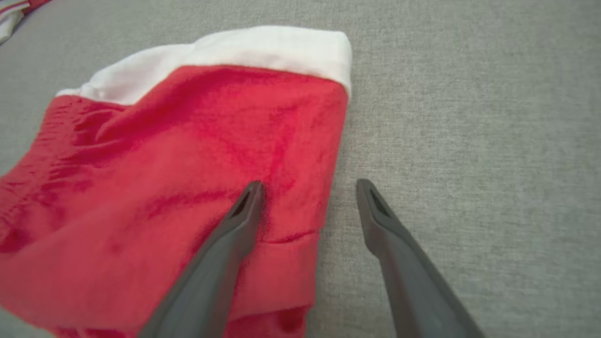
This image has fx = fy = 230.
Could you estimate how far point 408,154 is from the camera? 112 millimeters
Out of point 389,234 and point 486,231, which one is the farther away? point 486,231
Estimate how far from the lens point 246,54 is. 100 millimeters
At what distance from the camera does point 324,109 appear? 100 millimeters
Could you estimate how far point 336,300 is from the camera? 98 millimeters
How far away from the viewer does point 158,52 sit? 112 millimeters
